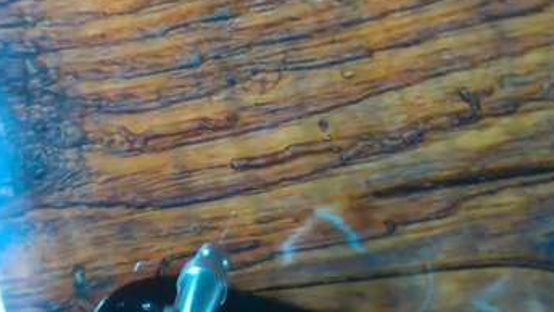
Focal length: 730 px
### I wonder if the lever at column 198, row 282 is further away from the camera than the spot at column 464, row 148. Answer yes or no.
no

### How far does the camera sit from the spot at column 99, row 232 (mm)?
443 mm

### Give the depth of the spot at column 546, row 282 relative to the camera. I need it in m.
0.437 m

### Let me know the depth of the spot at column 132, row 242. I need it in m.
0.443 m

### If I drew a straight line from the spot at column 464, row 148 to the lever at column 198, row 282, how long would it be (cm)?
19.9 cm

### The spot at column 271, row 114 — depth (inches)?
17.1 in

